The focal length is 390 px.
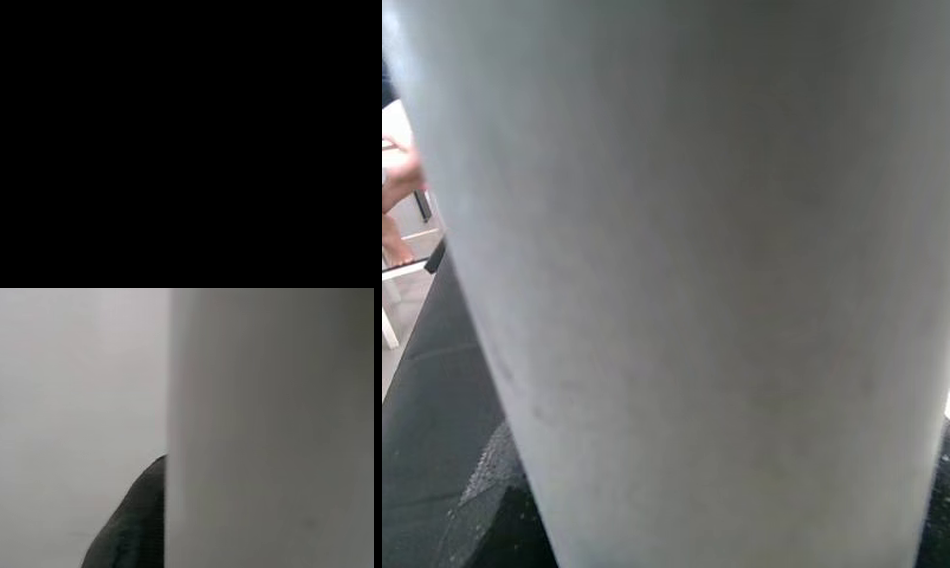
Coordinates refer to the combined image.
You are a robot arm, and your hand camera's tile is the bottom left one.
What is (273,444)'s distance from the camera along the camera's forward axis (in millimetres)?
61

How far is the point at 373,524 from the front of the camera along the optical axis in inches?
2.40

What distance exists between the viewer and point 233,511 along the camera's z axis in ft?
0.218

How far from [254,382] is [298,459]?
0.046 ft

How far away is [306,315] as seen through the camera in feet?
0.182

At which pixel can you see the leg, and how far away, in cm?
[321, 429], 5.9 cm

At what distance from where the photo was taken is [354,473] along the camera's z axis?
0.196 ft

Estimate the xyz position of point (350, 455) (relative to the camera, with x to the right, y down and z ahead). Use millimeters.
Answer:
(25, 4, 59)

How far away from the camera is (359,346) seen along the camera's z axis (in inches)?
2.20

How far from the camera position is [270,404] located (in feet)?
0.199

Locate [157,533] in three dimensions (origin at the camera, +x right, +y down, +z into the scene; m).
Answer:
(-0.005, 0.019, 0.072)

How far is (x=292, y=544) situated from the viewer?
0.208ft
